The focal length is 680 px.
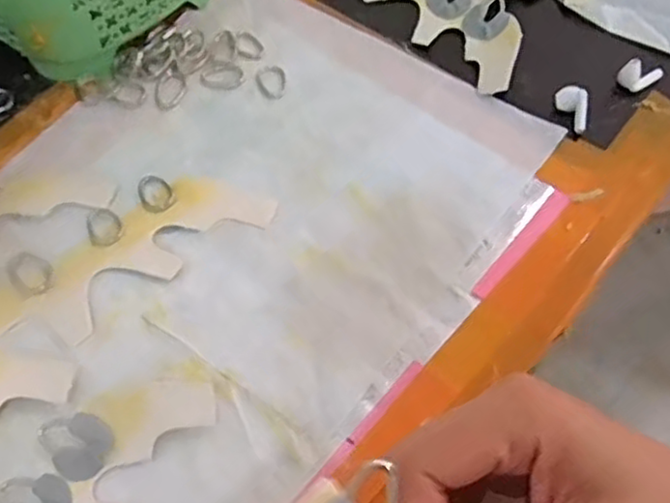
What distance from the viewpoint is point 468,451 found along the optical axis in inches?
7.90

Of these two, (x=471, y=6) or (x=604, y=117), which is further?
(x=471, y=6)

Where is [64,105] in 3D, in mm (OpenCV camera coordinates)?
(-175, -91, 469)

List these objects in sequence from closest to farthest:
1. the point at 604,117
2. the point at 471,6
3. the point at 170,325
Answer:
the point at 170,325, the point at 604,117, the point at 471,6

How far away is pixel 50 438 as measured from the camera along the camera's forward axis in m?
0.33

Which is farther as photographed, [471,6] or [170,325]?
[471,6]

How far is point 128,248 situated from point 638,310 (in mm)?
1094

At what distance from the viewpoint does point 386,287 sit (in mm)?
382

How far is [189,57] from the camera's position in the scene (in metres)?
0.48

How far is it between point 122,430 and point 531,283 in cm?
23.3

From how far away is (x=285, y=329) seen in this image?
0.37 metres

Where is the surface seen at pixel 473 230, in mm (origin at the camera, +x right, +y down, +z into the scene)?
(82, -10, 400)

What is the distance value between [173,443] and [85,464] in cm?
4.2

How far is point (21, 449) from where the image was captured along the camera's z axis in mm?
331

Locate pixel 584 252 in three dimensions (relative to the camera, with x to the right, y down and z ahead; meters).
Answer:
(0.147, 0.003, 0.394)

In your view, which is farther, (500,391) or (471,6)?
(471,6)

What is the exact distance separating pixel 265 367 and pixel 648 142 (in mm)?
283

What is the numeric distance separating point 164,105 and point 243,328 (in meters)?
0.17

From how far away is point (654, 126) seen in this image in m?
0.45

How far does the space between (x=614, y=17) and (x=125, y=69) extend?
1.121ft

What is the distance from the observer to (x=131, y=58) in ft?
1.58

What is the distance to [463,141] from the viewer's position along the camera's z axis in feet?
1.44

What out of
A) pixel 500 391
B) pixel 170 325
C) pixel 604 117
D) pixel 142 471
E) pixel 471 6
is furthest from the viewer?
pixel 471 6
